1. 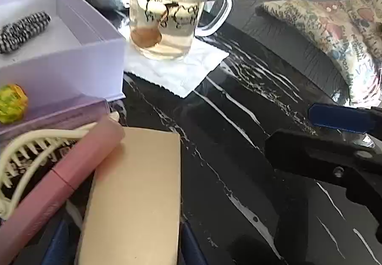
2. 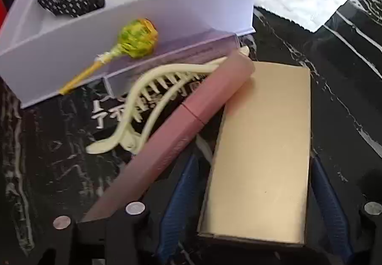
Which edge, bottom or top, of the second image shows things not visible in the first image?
bottom
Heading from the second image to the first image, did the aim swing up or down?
up
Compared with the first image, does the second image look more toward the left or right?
left
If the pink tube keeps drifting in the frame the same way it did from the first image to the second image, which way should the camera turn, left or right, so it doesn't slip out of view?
right
